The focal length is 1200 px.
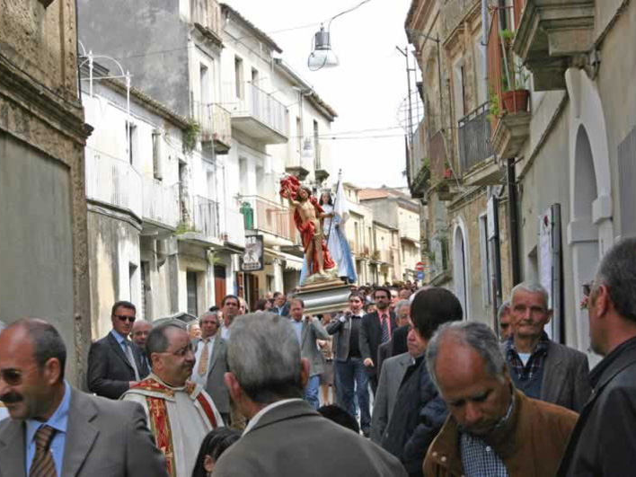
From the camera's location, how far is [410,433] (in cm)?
564

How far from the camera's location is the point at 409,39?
108 ft

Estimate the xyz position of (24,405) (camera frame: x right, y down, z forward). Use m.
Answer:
(-1.07, 0.61, 4.35)

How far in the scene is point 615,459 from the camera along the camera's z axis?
3.09 meters

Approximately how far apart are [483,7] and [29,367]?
13.3 meters

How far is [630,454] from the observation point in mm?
3066

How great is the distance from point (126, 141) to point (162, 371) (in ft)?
78.5

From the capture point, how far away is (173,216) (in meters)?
33.0

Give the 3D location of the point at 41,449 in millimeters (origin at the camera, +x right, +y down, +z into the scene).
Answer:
(-1018, 778, 4404)

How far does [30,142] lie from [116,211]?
46.3ft

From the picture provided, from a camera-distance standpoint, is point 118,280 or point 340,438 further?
point 118,280

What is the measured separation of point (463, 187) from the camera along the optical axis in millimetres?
24976

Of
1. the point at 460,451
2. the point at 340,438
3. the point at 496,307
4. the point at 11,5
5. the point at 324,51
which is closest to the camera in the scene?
the point at 340,438

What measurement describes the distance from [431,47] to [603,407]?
1056 inches

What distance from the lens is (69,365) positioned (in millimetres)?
14673

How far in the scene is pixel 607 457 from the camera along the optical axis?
3115mm

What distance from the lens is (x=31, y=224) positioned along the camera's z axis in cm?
1389

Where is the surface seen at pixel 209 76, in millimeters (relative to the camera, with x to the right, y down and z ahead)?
(-3433, -5129, 37899)

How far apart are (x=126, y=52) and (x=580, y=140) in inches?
1082

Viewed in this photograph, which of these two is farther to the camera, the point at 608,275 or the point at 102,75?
the point at 102,75

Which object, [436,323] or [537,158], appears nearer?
[436,323]

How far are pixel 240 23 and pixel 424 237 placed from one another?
9890 millimetres

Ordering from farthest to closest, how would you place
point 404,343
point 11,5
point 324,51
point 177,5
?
1. point 177,5
2. point 324,51
3. point 11,5
4. point 404,343
